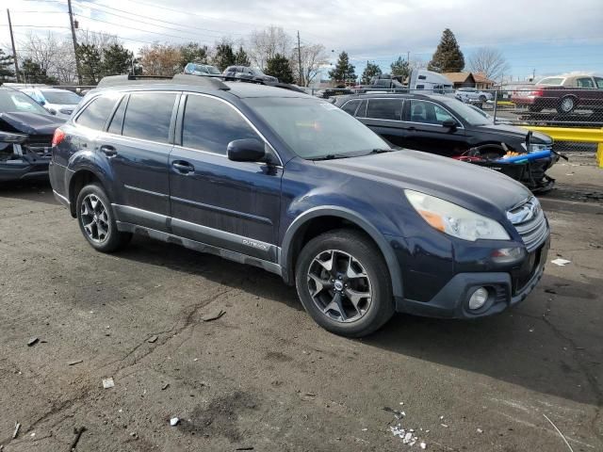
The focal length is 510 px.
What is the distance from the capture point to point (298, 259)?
149 inches

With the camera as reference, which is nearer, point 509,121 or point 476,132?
point 476,132

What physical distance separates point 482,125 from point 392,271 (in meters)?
6.99

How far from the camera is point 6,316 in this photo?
12.9 ft

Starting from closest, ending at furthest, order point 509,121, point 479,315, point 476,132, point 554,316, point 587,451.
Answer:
1. point 587,451
2. point 479,315
3. point 554,316
4. point 476,132
5. point 509,121

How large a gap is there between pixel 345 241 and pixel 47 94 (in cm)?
1624

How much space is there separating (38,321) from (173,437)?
189 cm

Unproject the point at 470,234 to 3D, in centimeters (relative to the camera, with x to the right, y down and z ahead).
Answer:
(107, 6, 319)

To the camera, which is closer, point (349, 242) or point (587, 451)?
point (587, 451)

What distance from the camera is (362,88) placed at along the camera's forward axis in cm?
2183

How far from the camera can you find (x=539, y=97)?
16734 millimetres

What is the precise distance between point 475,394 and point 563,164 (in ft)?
37.2

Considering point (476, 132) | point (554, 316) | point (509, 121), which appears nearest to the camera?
point (554, 316)

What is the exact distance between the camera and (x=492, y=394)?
3004mm

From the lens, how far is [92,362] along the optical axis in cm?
331

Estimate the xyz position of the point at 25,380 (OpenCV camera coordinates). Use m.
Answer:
(-1.68, 0.94, 3.08)

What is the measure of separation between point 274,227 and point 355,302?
85 centimetres

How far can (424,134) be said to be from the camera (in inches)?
376

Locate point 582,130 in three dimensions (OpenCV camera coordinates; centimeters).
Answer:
(670, -228, 1205)

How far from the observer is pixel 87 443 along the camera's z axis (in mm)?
2551

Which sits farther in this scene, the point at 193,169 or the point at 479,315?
the point at 193,169

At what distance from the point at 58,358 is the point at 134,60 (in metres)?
64.6

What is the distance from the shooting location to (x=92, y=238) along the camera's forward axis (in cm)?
545
